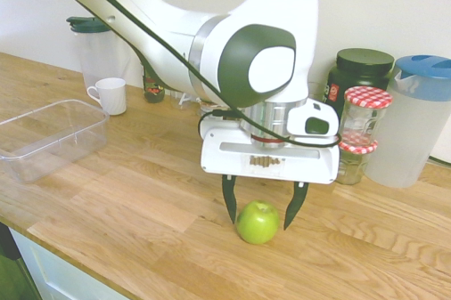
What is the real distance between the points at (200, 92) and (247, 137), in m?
0.130
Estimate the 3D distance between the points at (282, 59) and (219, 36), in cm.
7.0
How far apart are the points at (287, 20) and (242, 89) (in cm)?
9.7
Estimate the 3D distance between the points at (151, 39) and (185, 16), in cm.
4.9
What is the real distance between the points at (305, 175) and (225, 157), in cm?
11.9
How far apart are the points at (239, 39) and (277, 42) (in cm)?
4.2
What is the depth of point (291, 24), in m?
0.382
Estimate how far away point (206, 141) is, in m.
0.517
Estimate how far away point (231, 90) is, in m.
0.360
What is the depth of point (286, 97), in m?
0.434
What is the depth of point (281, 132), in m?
0.458
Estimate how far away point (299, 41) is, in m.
0.397
